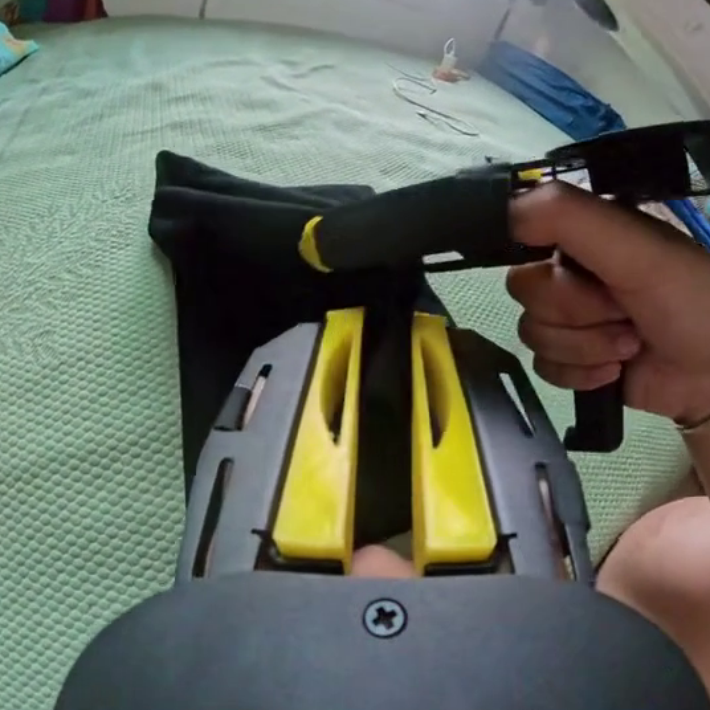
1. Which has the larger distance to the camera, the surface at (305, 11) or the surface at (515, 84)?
The surface at (515, 84)
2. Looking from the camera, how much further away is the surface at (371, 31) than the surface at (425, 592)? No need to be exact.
Approximately 120 cm
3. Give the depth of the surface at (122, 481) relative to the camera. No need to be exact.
Approximately 21 cm
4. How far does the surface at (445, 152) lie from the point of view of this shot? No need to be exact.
Approximately 62 cm
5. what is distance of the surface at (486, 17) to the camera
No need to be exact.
Approximately 130 cm
